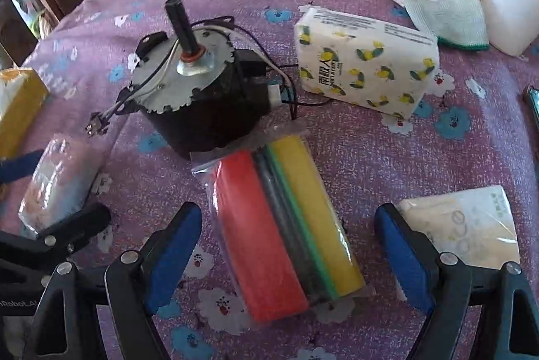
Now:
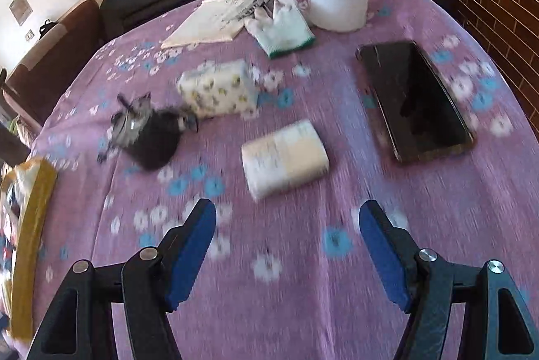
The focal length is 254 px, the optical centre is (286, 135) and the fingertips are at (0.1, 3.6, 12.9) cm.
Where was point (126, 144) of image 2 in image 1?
[157, 104]
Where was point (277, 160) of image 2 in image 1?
[466, 250]
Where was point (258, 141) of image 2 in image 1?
[435, 198]
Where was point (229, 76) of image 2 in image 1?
[416, 55]
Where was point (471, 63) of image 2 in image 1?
out of view
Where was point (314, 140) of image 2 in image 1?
[512, 228]
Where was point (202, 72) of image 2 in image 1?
[359, 25]
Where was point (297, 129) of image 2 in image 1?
[493, 200]
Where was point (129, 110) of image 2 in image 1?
[187, 38]
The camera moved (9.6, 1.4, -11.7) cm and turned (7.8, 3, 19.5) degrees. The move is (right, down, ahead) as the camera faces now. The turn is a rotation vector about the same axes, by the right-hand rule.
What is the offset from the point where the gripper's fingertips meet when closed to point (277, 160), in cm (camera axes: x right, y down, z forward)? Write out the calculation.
Same point in image 1: (466, 250)
Lens distortion: too large to triangulate
Depth by eye: about 20.0 cm
Right of the camera = (x - centre x) * depth / focal length = (277 - 286) * 20.0 / 254 = -0.7 cm
Down from the camera = (y - centre y) * depth / focal length = (160 - 135) * 20.0 / 254 = 2.0 cm
Offset = (right, down, depth) - fingertips = (-0.7, 2.0, 20.0) - (0.1, 3.6, 12.9) = (-0.8, -1.6, 7.1) cm
Between the fingers? no
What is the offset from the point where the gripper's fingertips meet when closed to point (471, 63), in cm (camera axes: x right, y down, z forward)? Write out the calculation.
Same point in image 1: out of view, so can't triangulate
Depth by eye: about 20.5 cm
Right of the camera: about 19.3 cm
Down from the camera: about -7.6 cm
Offset = (right, down, depth) - fingertips = (19.3, -7.6, 20.5) - (0.1, 3.6, 12.9) = (19.2, -11.2, 7.6) cm
Between the fingers? no
